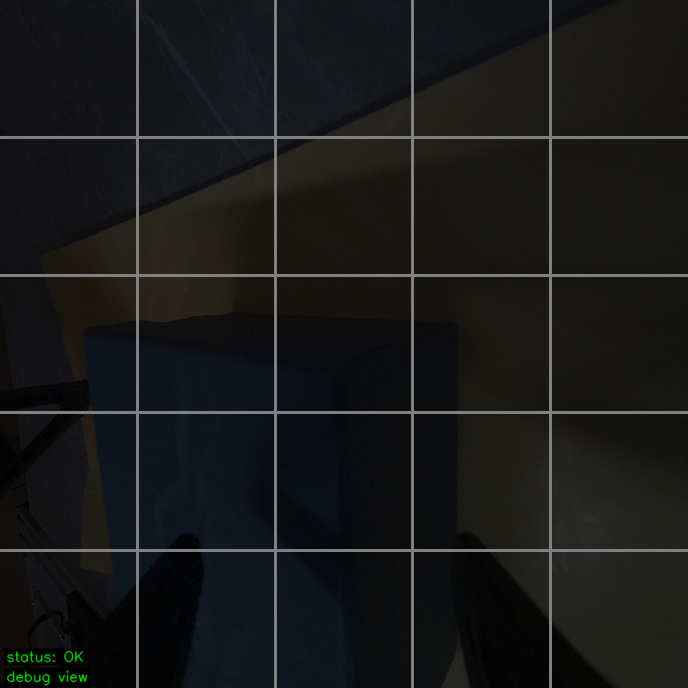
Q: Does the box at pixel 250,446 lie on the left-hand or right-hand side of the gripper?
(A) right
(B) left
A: (B)
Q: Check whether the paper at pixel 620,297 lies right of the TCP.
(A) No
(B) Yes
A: (B)
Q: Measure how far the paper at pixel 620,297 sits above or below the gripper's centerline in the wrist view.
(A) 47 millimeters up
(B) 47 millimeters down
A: (A)
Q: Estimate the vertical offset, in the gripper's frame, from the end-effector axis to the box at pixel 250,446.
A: 16 millimeters up
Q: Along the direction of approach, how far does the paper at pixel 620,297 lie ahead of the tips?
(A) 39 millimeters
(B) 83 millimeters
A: (A)
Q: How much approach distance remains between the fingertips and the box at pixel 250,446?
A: 18 millimeters
